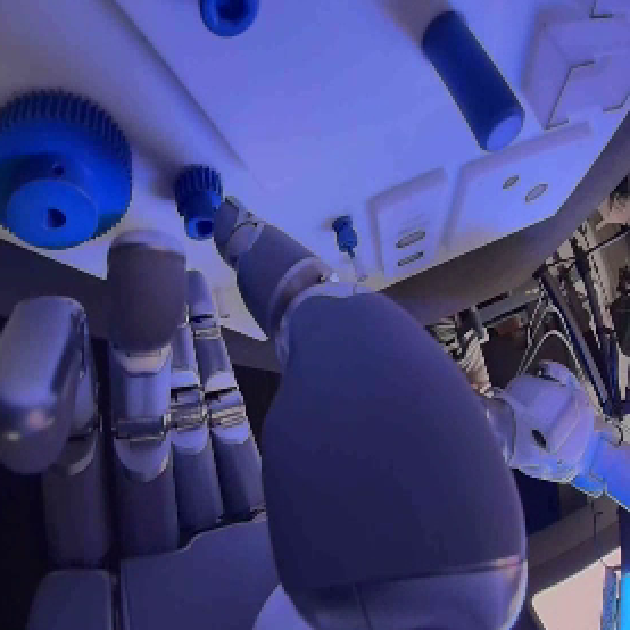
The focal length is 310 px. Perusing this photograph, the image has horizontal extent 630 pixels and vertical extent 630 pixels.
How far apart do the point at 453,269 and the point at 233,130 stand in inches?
13.10

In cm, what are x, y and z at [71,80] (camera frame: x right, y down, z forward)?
(-7.2, -6.0, 6.5)

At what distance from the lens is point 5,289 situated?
0.13 meters

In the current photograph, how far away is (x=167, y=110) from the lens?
0.300ft

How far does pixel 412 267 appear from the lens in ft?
0.95

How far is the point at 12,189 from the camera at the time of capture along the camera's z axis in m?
0.06

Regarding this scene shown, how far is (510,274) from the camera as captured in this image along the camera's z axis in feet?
1.60

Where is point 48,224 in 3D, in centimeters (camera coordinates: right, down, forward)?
(-9.0, -2.7, 7.9)

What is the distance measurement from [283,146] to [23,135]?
94 mm

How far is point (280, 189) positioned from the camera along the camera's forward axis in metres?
0.15

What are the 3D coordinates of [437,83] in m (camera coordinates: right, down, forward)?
(0.049, -0.072, 0.104)

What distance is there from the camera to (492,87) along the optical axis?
0.07 meters

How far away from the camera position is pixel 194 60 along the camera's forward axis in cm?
7.2

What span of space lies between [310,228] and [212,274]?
0.07 meters

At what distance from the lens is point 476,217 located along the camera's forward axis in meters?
0.23

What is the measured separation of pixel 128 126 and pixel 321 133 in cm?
7.5

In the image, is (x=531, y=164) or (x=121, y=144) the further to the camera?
(x=531, y=164)

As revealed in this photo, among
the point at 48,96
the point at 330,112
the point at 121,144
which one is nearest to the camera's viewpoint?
the point at 48,96

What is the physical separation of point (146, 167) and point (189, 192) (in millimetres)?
20

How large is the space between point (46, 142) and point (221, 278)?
0.477 feet

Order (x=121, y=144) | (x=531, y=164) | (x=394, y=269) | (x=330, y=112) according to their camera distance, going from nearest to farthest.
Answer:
(x=121, y=144) → (x=330, y=112) → (x=531, y=164) → (x=394, y=269)

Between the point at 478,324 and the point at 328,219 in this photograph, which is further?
the point at 478,324

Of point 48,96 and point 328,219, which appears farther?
point 328,219
